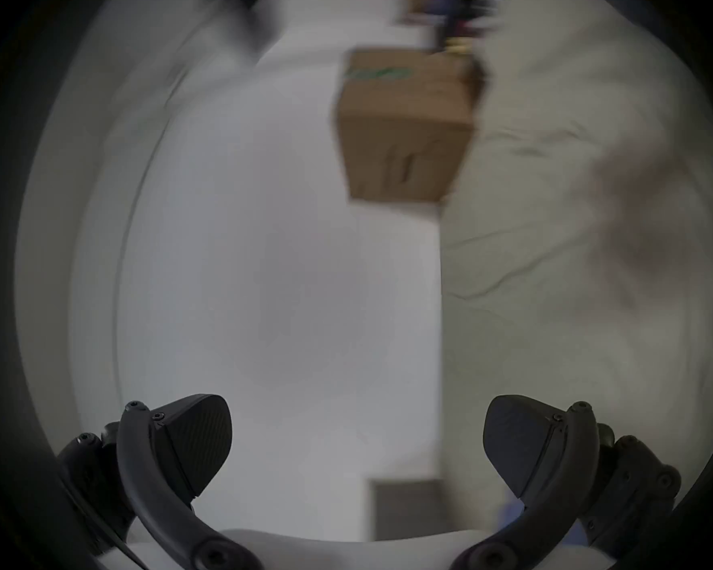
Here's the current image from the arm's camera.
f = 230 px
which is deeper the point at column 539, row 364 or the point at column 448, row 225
point at column 448, row 225
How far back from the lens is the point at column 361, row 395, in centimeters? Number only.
104.5
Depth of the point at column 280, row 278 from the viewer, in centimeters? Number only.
118.5
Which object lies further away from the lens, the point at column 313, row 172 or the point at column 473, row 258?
point at column 313, row 172
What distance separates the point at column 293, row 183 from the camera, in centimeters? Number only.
126.5
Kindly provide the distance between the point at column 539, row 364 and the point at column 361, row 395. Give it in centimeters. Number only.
87.5
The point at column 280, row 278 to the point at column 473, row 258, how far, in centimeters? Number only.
93.5
